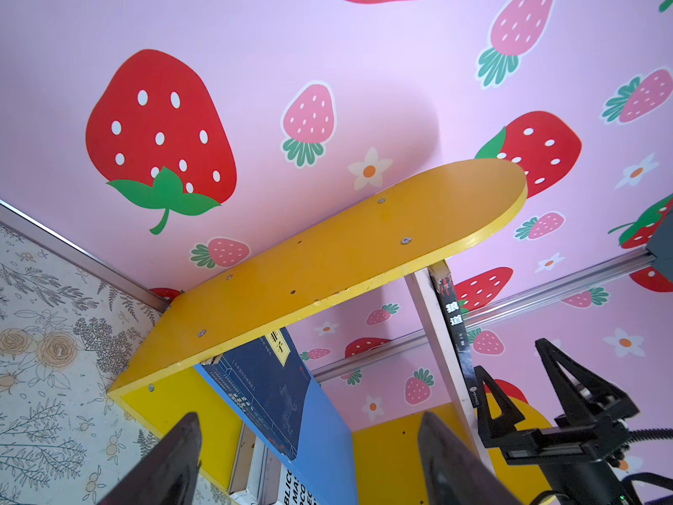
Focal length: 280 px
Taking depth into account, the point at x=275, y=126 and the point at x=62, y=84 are 21.7 centimeters apart.
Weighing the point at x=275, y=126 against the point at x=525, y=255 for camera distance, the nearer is the point at x=275, y=126.
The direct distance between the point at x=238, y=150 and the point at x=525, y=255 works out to 64.0 centimeters.
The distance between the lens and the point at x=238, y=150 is 35.8 centimeters.
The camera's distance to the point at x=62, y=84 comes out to 26.8 centimeters.
